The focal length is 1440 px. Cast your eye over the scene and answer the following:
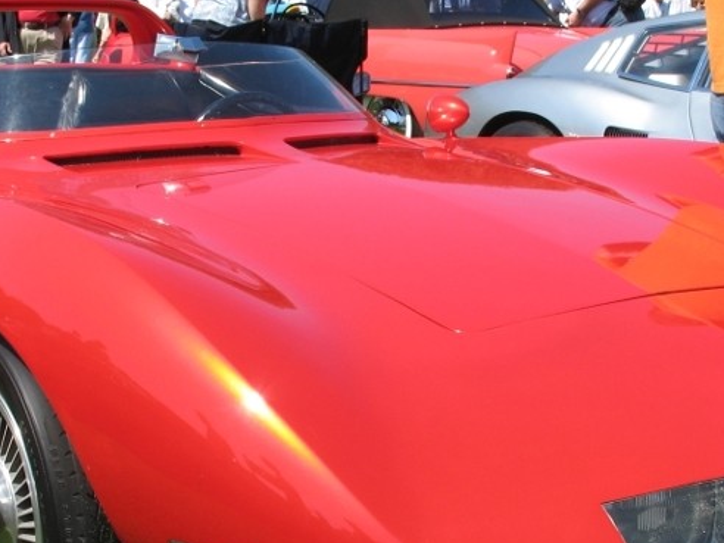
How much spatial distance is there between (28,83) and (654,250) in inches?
64.3

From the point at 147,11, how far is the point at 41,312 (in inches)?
101

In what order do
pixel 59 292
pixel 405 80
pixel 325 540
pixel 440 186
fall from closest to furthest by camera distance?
pixel 325 540
pixel 59 292
pixel 440 186
pixel 405 80

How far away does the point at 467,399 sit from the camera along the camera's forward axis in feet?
6.77

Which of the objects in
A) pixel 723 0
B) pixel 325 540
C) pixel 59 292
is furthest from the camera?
pixel 723 0

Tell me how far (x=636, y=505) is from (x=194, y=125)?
6.08 feet

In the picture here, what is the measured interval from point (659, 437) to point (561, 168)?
1.41 metres

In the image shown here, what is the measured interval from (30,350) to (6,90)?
143 cm

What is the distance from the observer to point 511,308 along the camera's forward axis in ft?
7.62

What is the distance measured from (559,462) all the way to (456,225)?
2.56ft

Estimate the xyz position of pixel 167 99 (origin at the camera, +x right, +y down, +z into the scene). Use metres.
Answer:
(-0.48, -0.42, 3.58)

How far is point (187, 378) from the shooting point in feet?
6.59

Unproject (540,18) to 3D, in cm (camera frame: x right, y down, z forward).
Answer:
(120, -170, 978)

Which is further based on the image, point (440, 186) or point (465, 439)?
point (440, 186)

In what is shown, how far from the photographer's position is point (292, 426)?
6.35 feet

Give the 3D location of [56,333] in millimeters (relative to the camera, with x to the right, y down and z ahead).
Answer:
(-462, 94, 2184)

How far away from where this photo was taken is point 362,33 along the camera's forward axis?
7.83m

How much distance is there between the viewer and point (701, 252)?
2697mm

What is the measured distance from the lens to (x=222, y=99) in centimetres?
363

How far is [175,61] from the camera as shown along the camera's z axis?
375cm

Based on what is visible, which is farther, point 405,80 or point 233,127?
point 405,80

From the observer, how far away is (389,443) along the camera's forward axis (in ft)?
6.39

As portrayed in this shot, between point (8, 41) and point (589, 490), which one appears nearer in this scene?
point (589, 490)
